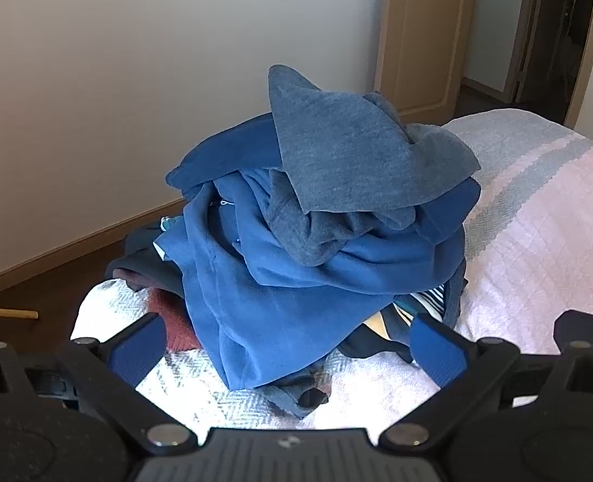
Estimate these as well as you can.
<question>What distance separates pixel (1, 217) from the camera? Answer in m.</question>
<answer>About 1.075 m.</answer>
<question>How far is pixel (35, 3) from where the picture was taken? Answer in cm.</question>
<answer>Its depth is about 80.6 cm.</answer>
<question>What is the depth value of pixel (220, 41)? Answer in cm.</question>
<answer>It's about 124.2 cm away.</answer>
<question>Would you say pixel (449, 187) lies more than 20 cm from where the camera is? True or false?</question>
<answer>true</answer>
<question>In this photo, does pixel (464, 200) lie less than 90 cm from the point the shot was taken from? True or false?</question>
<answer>true</answer>
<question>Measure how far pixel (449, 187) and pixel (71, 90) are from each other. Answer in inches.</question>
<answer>Best guess: 43.6 in.</answer>
